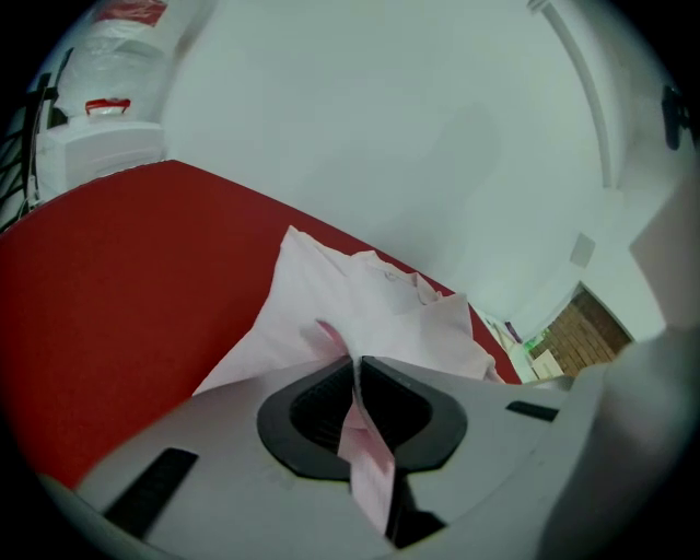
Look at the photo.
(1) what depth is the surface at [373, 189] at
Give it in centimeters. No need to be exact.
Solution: 40 cm.
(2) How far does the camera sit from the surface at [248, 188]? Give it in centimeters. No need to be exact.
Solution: 34 cm.
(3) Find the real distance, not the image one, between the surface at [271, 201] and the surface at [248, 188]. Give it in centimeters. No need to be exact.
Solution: 8 cm.
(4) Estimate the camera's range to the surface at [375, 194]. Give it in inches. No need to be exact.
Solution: 16 in.
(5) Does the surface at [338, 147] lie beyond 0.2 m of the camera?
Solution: Yep.
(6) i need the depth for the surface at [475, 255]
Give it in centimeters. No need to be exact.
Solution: 55 cm.
